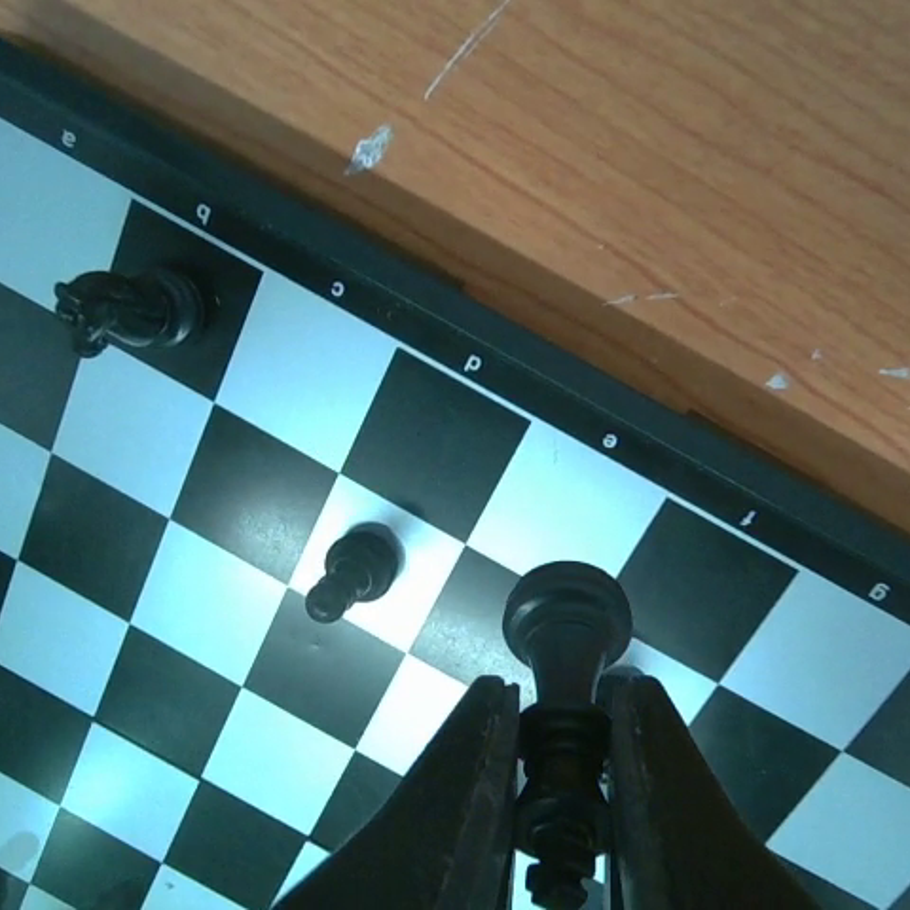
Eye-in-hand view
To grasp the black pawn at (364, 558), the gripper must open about 14 millimetres.
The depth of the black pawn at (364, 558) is 159 millimetres.
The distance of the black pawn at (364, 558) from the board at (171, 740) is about 82 millimetres.
